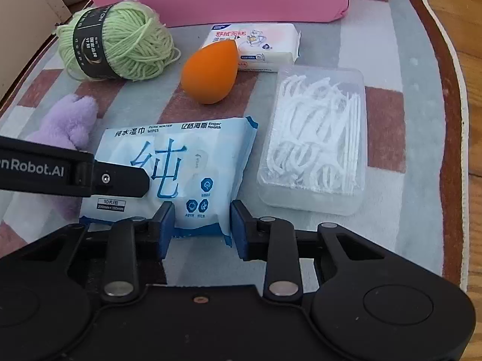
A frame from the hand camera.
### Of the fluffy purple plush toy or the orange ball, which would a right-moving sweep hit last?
the orange ball

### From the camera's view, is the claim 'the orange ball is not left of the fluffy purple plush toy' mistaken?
no

